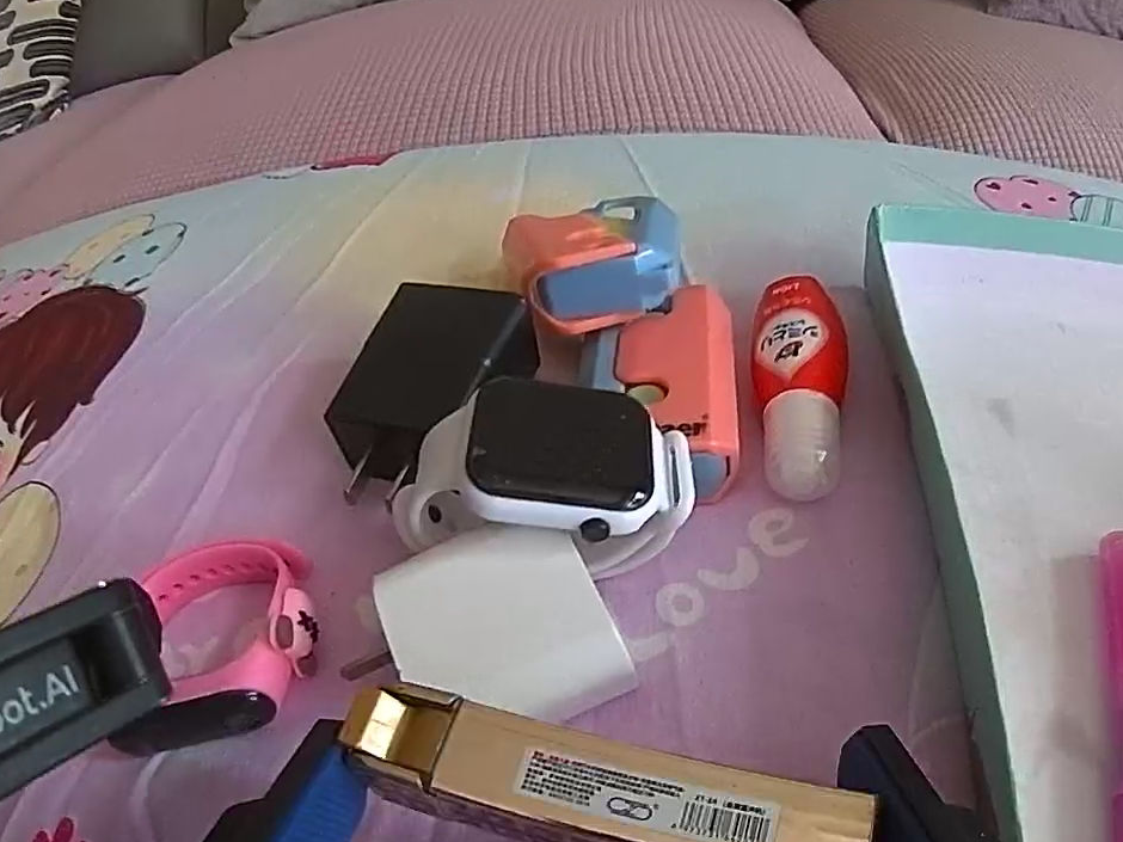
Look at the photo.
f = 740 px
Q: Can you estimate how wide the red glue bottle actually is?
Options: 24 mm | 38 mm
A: 24 mm
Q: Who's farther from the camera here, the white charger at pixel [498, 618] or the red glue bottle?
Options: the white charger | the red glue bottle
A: the red glue bottle
